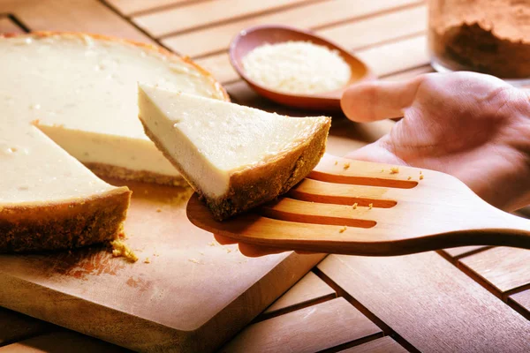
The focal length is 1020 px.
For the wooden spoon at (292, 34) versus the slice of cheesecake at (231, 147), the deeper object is the wooden spoon.
